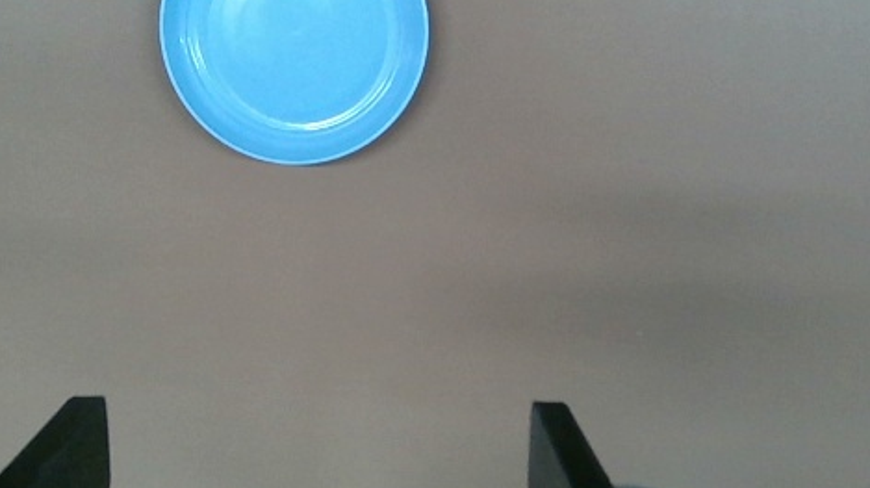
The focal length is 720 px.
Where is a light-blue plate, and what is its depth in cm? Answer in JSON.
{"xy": [292, 17], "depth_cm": 54.4}
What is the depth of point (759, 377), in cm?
60.2
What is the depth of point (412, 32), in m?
0.537
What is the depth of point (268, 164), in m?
0.576
